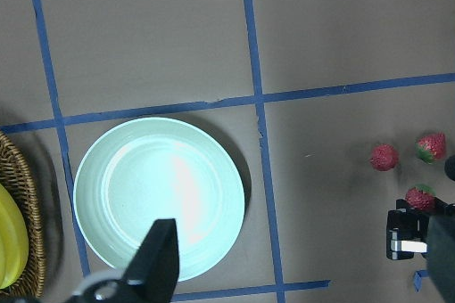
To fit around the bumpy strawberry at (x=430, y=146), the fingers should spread 30 mm.
